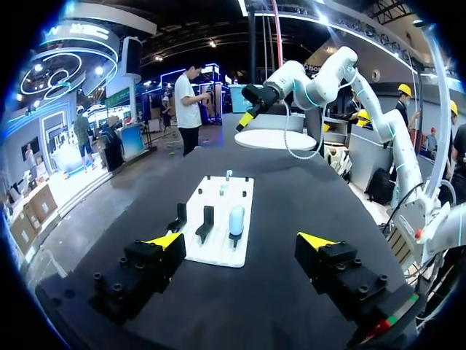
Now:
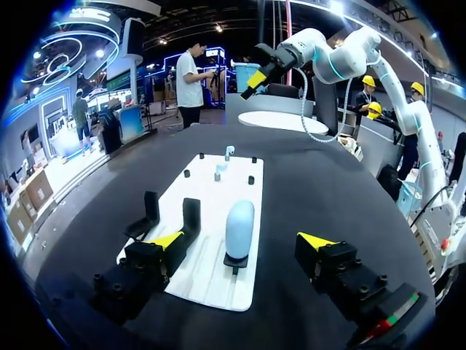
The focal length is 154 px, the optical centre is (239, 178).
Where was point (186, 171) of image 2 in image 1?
[199, 190]
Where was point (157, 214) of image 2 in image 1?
[185, 217]
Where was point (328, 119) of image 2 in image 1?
[315, 132]
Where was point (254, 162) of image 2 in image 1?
[247, 180]
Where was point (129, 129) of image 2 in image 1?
[131, 147]
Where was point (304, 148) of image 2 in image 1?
[288, 166]
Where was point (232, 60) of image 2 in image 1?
[227, 76]
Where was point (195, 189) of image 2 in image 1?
[207, 201]
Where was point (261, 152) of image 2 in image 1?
[253, 172]
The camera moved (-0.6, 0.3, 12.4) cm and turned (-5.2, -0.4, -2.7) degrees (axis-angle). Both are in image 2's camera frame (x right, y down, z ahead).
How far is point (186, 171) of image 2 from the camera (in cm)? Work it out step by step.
In image 1: (199, 190)
Lens distortion: small
Corrected for the turn = (199, 190) rotated by (5.2, 0.4, 2.7) degrees = (200, 174)
Disparity in x = 200 - 186 = 14 px
Pixels from centre = 200 - 239 = -39 px
Depth = (focal length · move right - pixels from centre · move ahead) / disparity = (154 · (-0.6) - (-39) · 12.4) / 14 = (-92.4 - (-483.6)) / 14 = 391.2 / 14 = 27.9 cm
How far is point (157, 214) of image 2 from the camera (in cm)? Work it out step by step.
In image 1: (185, 217)
Lens distortion: too large to triangulate
Estimated depth ≈ 17.1 cm
